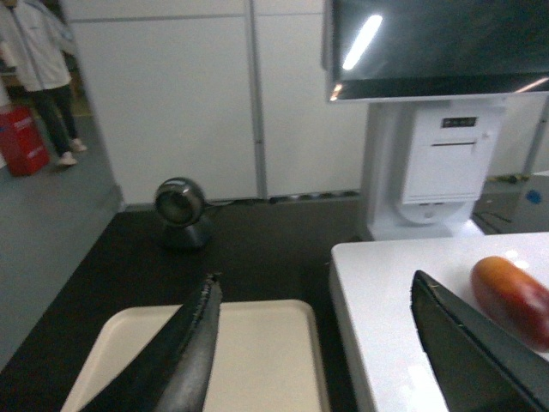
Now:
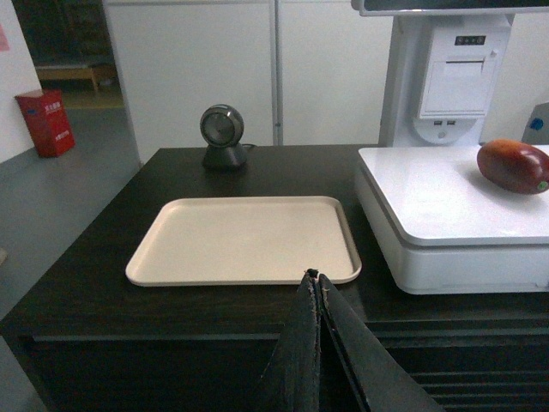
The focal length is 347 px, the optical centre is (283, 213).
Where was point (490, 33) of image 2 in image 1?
[482, 115]
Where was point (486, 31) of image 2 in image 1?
[478, 112]
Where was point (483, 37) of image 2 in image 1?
[474, 118]
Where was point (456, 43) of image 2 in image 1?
[443, 125]
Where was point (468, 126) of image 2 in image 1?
[459, 205]
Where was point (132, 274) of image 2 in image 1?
out of view
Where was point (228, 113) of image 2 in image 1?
[185, 191]
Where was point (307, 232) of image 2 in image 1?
[273, 360]
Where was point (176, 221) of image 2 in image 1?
[120, 343]
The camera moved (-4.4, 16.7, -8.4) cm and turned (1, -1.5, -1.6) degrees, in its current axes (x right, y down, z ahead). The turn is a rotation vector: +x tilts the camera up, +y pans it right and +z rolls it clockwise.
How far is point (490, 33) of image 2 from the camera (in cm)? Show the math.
Match in image 1: (482, 115)
Lens distortion: small
With the camera's turn undone = (482, 115) rotated by (-1, 1.5, 1.6) degrees = (496, 126)
Disparity in y = 126 - 33 = 93 px
Pixels from centre = 126 - 213 = -87 px
Depth = (focal length * move down - pixels from centre * move ahead) / disparity = (347 * 16.7 - (-87) * (-8.4)) / 93 = (5794.9 - 730.8) / 93 = 5064.1 / 93 = 54.5 cm
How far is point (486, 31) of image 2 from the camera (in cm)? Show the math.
Match in image 1: (478, 112)
Lens distortion: small
With the camera's turn undone = (478, 112) rotated by (-1, 1.5, 1.6) degrees = (492, 123)
Disparity in y = 123 - 31 = 92 px
Pixels from centre = 123 - 213 = -90 px
Depth = (focal length * move down - pixels from centre * move ahead) / disparity = (347 * 16.7 - (-90) * (-8.4)) / 92 = (5794.9 - 756) / 92 = 5038.9 / 92 = 54.8 cm
